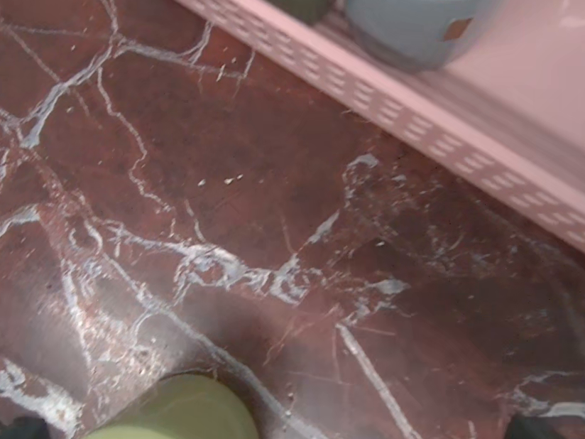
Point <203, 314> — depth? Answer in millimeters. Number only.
264

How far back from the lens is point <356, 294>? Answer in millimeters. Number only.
260

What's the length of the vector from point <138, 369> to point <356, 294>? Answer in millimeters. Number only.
123

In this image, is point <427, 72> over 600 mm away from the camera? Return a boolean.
false

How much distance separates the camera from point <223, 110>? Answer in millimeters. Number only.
270

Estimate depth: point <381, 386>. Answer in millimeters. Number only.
257

